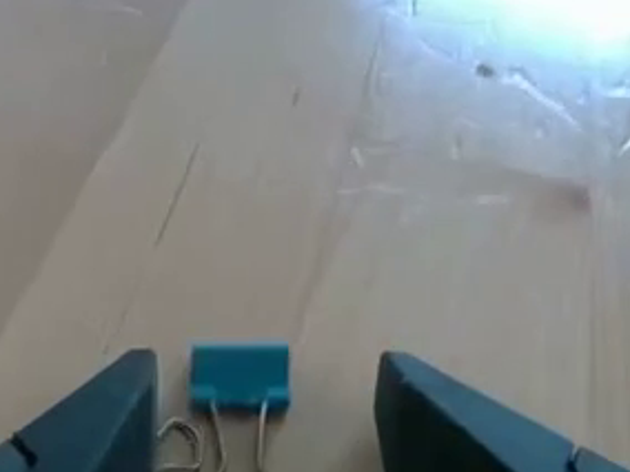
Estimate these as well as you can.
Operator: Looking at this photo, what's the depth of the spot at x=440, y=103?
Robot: 5.9 inches
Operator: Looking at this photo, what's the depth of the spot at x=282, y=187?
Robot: 5.1 inches
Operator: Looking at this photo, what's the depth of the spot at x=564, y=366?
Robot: 4.6 inches
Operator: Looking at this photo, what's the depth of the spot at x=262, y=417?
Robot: 4.0 inches
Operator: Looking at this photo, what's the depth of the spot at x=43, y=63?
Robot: 5.6 inches
